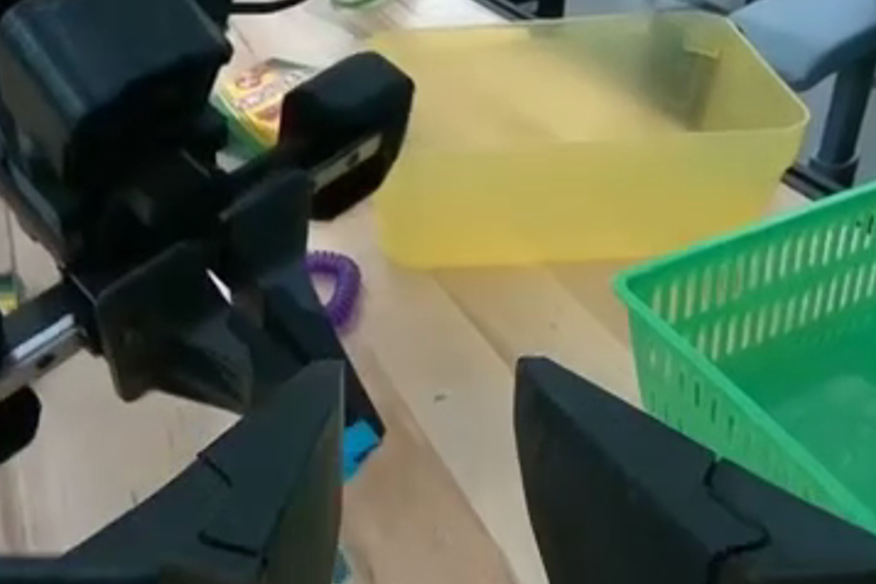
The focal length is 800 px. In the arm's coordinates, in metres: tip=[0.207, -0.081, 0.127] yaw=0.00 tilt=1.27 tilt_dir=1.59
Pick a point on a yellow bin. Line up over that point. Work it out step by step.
Yellow bin: at (599, 143)
Going straight down, the gripper lands: below the picture
Offset right in the picture ≈ 0.079 m
Offset up in the picture ≈ 0.202 m
Picture right, in the arm's axes = (cos(yaw), sin(yaw)) = (cos(0.00), sin(0.00)) = (1.000, 0.000)
Picture up, in the arm's axes = (-sin(yaw), cos(yaw)) = (0.000, 1.000)
Move = offset right · picture right + offset up · picture up = 0.079 · (1.000, 0.000) + 0.202 · (0.000, 1.000) = (0.079, 0.202) m
New position = tip + move = (0.207, -0.081) + (0.079, 0.202) = (0.286, 0.121) m
Distance to move = √(0.079² + 0.202²) = 0.217 m
Lined up to begin with (within 0.02 m)? 0.217 ≥ 0.02, so no
